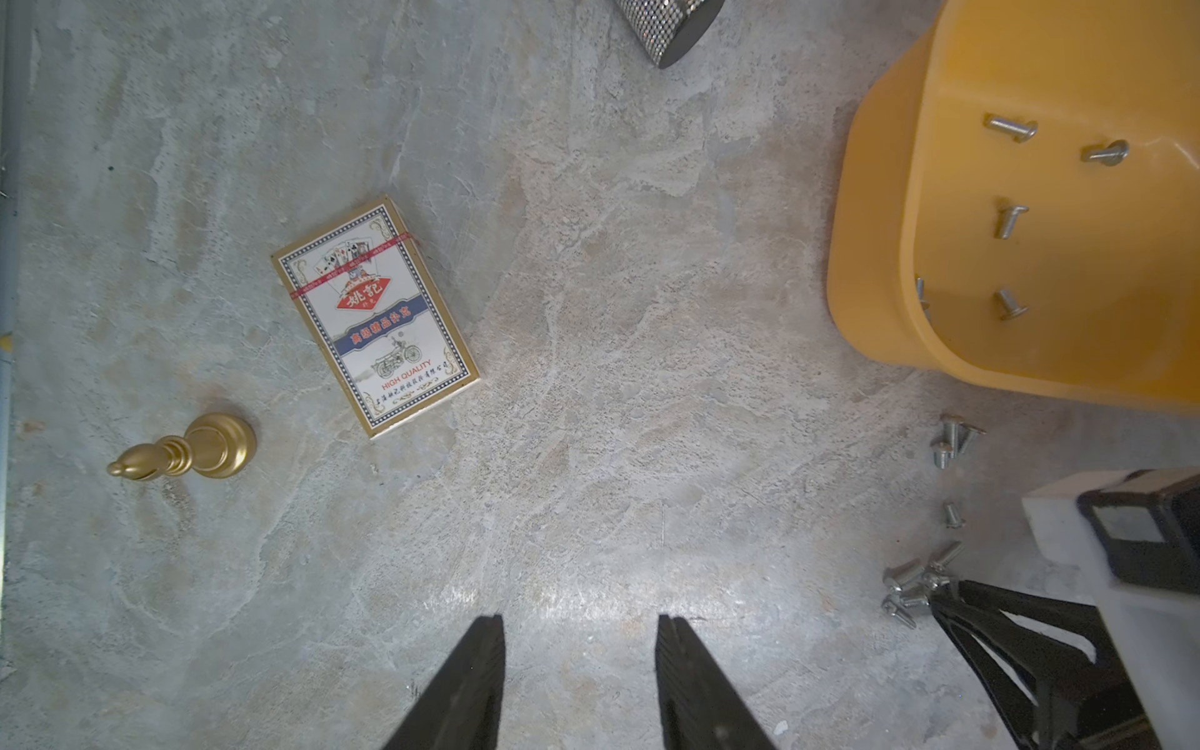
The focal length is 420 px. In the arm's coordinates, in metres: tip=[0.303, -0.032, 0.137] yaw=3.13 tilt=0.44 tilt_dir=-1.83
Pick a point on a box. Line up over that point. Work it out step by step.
Box: pixel (352, 272)
Spot straight below the gripper: (561, 481)
Error right in the image ~ -0.092 m
Error up in the image ~ 0.096 m
Image right, in the arm's axes = (cos(yaw), sin(yaw)) = (cos(3.13), sin(3.13)) = (-1.000, 0.012)
Image up, in the arm's axes = (-sin(yaw), cos(yaw)) = (-0.012, -1.000)
Move = error right * image right + error up * image up = -0.092 * (-1.000, 0.012) + 0.096 * (-0.012, -1.000) = (0.091, -0.097) m
New position = tip + move = (0.303, -0.032) + (0.091, -0.097) = (0.394, -0.129) m
Distance to move = sqrt(0.091**2 + (-0.097)**2) = 0.133 m
Lined up before the move (within 0.02 m)? 0.133 >= 0.02, so no
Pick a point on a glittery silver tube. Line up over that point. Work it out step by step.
Glittery silver tube: pixel (669, 24)
Spot straight below the gripper: (561, 481)
Error right in the image ~ 0.047 m
Error up in the image ~ 0.194 m
Image right, in the arm's axes = (cos(yaw), sin(yaw)) = (cos(3.13), sin(3.13)) = (-1.000, 0.012)
Image up, in the arm's axes = (-sin(yaw), cos(yaw)) = (-0.012, -1.000)
Move = error right * image right + error up * image up = 0.047 * (-1.000, 0.012) + 0.194 * (-0.012, -1.000) = (-0.049, -0.193) m
New position = tip + move = (0.303, -0.032) + (-0.049, -0.193) = (0.254, -0.225) m
Distance to move = sqrt((-0.049)**2 + (-0.193)**2) = 0.199 m
Lined up before the move (within 0.02 m)? 0.199 >= 0.02, so no
